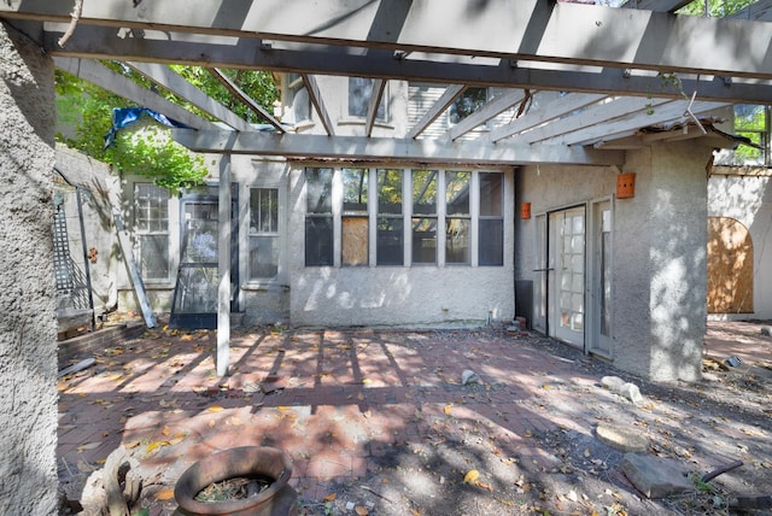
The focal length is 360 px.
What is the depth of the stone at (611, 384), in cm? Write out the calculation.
Edge pixels: (600, 382), (625, 382)
True size ≈ 29.1 cm
Size in pixels = 625 - 600 = 25 px
Depth = focal length × true size / size in pixels = 360 × 29.1 / 25 = 419.0 cm
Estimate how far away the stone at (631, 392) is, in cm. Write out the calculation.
Edge pixels: (620, 386), (643, 400)
True size ≈ 27.5 cm
Size in pixels = √((643 - 620)² + (400 - 386)²) = 27 px
Depth = focal length × true size / size in pixels = 360 × 27.5 / 27 = 366.7 cm
